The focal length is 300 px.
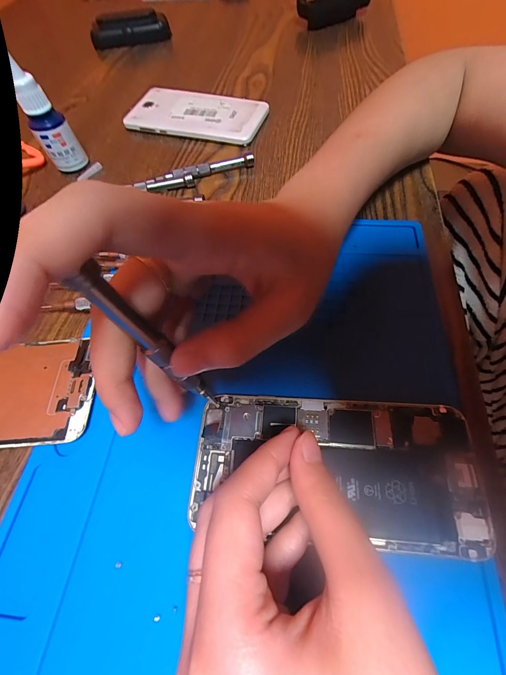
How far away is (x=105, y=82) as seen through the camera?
1.274ft

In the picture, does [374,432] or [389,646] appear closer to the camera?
[389,646]

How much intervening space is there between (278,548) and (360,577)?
4.3cm

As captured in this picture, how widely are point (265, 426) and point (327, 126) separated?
308 mm

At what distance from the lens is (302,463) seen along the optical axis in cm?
11.7

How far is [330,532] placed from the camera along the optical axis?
10.0 cm

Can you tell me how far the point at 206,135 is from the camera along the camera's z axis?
29.5cm

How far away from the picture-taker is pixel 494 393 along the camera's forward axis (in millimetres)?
326

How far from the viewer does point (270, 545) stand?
0.412ft

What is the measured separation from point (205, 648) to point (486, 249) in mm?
337

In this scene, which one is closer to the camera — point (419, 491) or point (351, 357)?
point (419, 491)

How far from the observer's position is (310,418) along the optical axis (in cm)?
15.8

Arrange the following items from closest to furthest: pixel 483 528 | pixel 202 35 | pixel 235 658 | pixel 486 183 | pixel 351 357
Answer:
pixel 235 658
pixel 483 528
pixel 351 357
pixel 486 183
pixel 202 35

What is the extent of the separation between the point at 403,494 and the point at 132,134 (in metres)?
0.401

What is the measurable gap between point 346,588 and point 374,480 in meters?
0.061

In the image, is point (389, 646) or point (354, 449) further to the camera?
point (354, 449)

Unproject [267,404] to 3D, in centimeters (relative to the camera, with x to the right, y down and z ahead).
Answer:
(0.9, 3.7, 16.4)

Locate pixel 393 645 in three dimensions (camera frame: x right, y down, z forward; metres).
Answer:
(0.038, 0.083, 0.080)

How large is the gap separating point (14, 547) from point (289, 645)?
5.65 inches

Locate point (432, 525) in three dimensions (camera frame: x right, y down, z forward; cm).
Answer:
(8.1, 8.4, 13.1)

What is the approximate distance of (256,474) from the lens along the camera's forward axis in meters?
0.110

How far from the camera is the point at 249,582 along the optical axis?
8.5cm

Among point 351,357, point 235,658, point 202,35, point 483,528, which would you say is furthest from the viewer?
point 202,35
